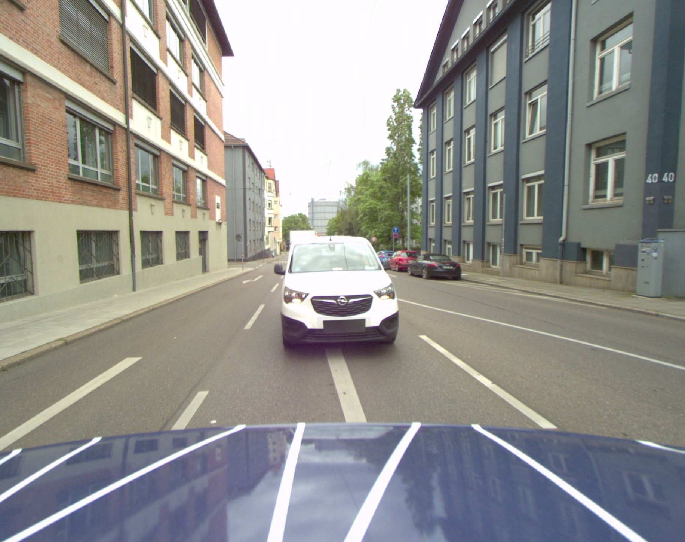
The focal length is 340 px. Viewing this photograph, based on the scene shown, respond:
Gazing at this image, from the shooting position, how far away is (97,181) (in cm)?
1004

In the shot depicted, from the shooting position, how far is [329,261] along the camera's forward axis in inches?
234

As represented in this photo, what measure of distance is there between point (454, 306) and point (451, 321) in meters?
2.37

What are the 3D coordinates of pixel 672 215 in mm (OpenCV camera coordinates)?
(9369, -1630, 11032)

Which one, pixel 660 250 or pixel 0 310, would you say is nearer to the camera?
pixel 0 310

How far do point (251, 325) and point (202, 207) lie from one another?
54.7 ft

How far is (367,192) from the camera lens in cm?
5002

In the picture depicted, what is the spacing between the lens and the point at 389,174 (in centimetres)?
4106

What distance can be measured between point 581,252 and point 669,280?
10.6 feet

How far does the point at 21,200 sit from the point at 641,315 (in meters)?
15.2

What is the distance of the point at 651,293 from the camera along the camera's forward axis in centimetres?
1073

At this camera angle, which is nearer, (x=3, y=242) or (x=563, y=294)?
(x=3, y=242)

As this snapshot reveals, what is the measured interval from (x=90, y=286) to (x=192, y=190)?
10742 millimetres

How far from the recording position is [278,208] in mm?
76323

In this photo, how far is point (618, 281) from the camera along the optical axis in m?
12.3

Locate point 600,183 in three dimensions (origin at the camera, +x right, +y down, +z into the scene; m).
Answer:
(9.94, -3.45, 14.54)

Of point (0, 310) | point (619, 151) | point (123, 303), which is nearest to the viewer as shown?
point (0, 310)

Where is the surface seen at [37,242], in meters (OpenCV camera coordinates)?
(-7.44, -0.68, 7.40)

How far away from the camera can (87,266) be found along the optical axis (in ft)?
31.5

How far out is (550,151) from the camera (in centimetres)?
1504

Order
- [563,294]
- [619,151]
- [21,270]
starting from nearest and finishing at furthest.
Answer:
[21,270] → [563,294] → [619,151]

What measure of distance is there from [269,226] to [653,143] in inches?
2265
